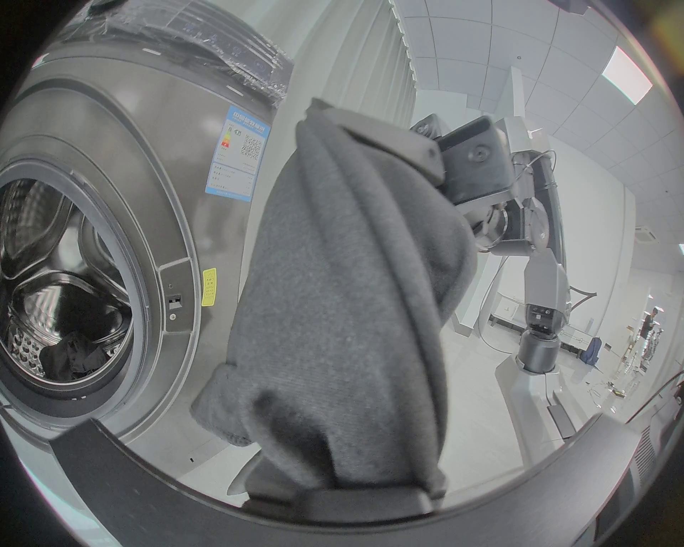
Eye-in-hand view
Please report the distance between the lens and the surface at (203,129). Report lengths in cm.
13.7 cm

Please report the distance between the lens and the surface at (236,263). Report lengths in cm.
24.4 cm

Please report the distance between the lens and the surface at (477,306). Report lengths in cm.
137.8 cm

Please report the distance between the lens and the surface at (221,347). Report lengths in cm.
25.9 cm

